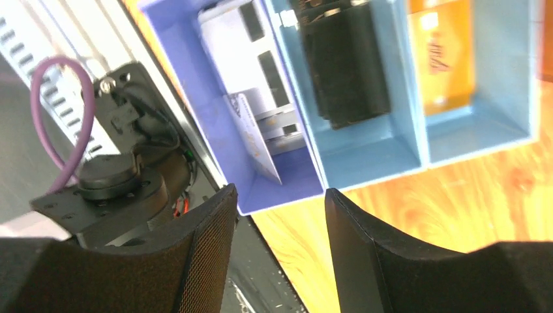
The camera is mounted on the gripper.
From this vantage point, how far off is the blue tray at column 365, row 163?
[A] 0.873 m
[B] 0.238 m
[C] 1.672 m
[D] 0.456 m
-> B
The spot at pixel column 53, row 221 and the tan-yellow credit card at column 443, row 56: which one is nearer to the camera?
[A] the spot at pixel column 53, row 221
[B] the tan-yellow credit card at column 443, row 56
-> A
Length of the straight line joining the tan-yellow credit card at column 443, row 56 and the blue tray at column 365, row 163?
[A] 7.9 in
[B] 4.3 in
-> B
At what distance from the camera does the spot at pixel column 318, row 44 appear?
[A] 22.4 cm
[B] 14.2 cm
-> A
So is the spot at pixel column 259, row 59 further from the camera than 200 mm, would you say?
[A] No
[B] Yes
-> B
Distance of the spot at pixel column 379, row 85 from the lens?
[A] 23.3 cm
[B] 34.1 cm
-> A
